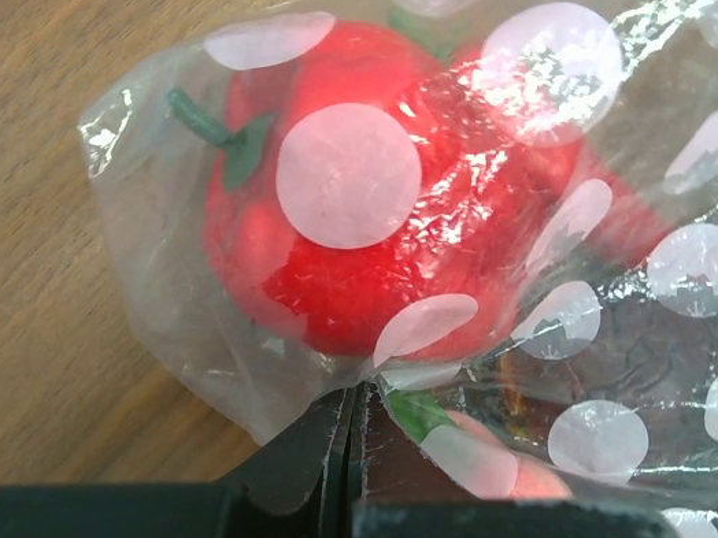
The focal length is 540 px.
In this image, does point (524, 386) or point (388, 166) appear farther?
point (524, 386)

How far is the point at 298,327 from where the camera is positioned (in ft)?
0.385

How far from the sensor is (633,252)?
0.152 metres

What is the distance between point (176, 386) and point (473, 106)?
0.388 feet

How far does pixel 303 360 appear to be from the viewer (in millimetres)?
135

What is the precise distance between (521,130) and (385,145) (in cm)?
3.6

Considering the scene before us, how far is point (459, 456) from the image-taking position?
127 mm

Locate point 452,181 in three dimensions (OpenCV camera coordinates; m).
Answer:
(0.020, -0.019, 0.114)

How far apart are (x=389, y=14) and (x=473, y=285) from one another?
0.300 ft

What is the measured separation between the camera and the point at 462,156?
11.5 cm

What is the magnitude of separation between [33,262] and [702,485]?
0.203m

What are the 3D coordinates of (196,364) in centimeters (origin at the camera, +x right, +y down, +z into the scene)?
(-4.9, 2.9, 16.3)

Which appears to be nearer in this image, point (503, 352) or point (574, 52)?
point (574, 52)

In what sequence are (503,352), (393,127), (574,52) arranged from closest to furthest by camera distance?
(393,127) < (574,52) < (503,352)

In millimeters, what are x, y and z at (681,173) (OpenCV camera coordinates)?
(100, -30, 160)

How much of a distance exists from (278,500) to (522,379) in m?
0.104

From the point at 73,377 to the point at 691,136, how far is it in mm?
200

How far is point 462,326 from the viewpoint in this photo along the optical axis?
124 mm

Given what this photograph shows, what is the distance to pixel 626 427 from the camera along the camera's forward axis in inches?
5.86

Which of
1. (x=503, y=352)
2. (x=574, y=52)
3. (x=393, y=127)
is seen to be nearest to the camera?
(x=393, y=127)

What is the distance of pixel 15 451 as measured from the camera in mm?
156

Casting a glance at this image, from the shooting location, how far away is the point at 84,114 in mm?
152

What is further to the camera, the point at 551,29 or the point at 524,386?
the point at 524,386
